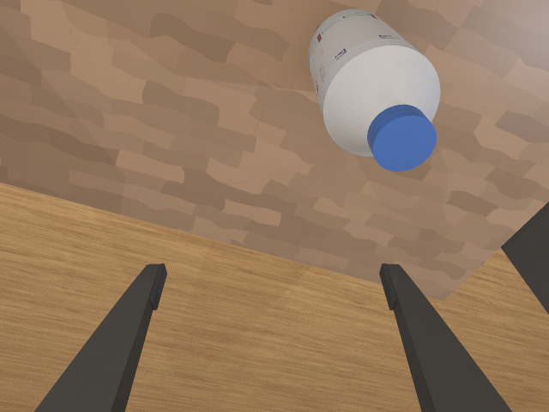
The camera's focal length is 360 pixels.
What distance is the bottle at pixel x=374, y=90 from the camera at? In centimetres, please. The camera is 18.4cm from the bottle at pixel x=374, y=90.
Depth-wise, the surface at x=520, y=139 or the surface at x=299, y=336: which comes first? Looks like the surface at x=520, y=139.
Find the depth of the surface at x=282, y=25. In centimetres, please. Estimated at 28.1cm.
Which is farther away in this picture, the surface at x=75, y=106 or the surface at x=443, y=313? It's the surface at x=443, y=313.
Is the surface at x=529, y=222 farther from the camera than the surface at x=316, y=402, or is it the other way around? The surface at x=316, y=402 is deeper.
